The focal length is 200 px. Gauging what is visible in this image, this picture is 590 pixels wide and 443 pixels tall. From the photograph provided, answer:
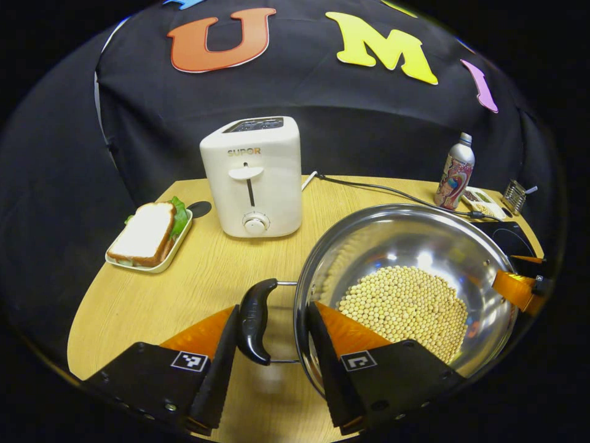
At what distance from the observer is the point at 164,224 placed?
24.8 cm

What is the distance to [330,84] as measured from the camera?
39.7 cm

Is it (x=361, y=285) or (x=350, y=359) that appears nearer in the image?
(x=350, y=359)

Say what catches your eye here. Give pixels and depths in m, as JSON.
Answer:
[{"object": "black handle", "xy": [255, 320], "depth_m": 0.117}]

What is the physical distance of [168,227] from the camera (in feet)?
0.809

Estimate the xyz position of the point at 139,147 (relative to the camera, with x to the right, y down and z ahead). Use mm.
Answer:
(-469, -264, 419)

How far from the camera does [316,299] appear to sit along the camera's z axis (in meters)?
0.151

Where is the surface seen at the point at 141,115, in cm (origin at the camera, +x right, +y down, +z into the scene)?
(-43.9, -36.1, 35.6)

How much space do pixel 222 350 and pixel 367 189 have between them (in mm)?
416

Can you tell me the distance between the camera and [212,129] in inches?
17.43

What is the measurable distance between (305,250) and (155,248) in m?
0.206

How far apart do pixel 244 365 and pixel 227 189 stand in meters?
0.219

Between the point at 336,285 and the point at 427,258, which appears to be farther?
the point at 427,258

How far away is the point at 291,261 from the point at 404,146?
1.763 ft

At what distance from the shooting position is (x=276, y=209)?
244mm

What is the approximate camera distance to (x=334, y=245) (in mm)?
175

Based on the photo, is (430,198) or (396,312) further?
(430,198)

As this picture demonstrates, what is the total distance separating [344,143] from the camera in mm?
507
